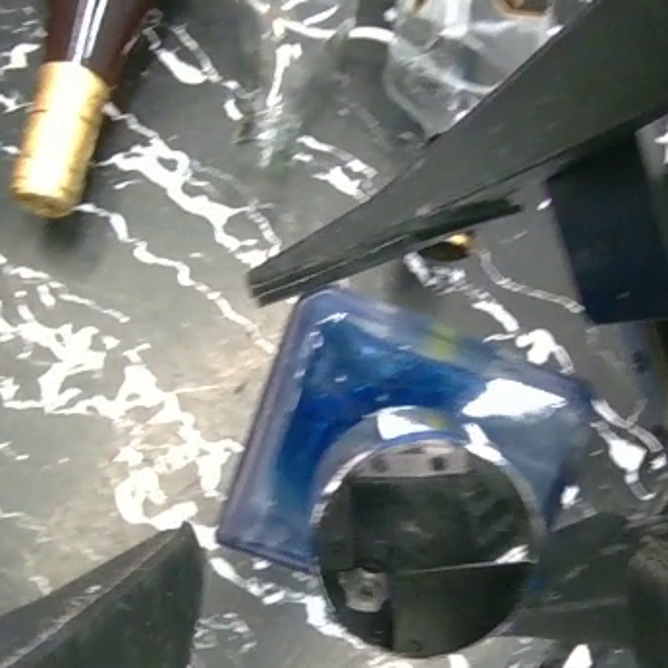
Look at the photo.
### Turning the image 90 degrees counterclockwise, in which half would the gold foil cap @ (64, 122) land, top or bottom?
Bottom

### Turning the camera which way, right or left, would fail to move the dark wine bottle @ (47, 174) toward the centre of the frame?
Right

